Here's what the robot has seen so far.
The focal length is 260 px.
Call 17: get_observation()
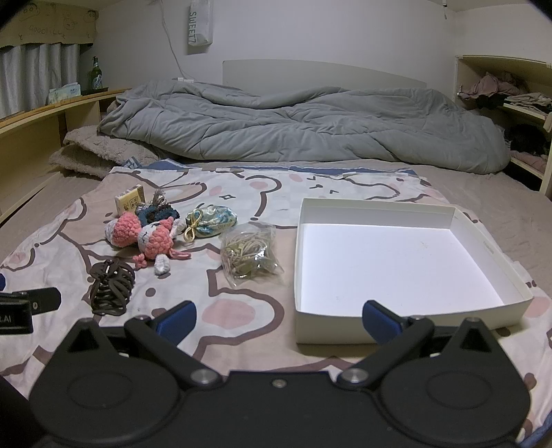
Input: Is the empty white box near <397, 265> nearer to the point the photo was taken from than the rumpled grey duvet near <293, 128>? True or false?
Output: True.
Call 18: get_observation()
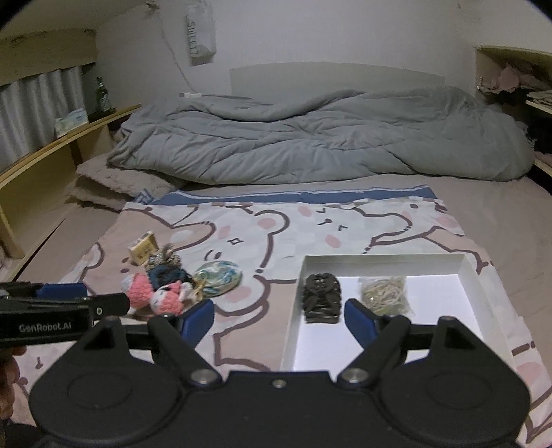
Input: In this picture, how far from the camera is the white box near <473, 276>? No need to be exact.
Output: 0.36 meters.
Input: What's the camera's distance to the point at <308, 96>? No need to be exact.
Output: 1.07 meters.
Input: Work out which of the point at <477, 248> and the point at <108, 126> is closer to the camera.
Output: The point at <477, 248>.
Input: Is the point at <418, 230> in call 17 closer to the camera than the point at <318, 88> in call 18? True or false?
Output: True.
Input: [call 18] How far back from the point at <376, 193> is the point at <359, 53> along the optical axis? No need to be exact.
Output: 0.29 meters.
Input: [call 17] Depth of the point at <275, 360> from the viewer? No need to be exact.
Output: 0.23 meters.
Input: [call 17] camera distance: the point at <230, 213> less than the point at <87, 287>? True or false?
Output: False.
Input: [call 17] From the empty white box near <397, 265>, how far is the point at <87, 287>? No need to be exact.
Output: 0.47 meters.
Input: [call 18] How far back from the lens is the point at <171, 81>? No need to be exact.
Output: 1.11 meters.
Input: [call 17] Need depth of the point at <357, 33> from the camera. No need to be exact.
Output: 1.00 meters.
